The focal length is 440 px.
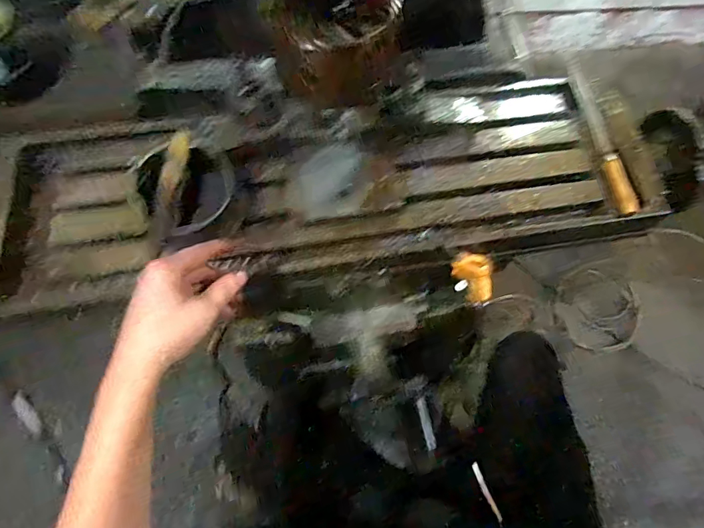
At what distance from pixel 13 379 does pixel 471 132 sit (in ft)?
2.206

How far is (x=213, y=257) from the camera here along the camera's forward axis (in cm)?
39.9

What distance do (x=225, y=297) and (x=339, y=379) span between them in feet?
0.987

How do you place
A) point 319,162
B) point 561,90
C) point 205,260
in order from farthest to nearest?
point 561,90
point 319,162
point 205,260

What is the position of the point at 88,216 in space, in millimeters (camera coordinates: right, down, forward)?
(-310, -56, 562)

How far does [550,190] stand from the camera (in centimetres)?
54.3

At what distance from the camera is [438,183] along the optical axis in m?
0.546

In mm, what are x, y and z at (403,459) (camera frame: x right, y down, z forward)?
(75, 277, 623)

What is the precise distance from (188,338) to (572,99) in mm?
570

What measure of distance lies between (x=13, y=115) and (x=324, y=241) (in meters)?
1.137

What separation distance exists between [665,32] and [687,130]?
184.2 cm

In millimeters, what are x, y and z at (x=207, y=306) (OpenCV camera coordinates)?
(-118, 35, 380)

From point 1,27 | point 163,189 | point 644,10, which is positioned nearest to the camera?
point 163,189

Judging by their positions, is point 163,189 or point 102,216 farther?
point 102,216

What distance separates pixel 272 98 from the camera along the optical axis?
51.8 centimetres

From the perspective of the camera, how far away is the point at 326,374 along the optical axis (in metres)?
0.643

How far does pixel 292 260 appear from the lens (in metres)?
0.503

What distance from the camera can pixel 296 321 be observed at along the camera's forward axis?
0.561m

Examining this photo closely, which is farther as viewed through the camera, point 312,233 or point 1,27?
point 1,27

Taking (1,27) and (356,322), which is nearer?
(356,322)

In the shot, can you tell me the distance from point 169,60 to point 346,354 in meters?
0.472

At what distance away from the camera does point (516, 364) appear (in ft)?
2.252

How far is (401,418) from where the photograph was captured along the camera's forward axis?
0.640m
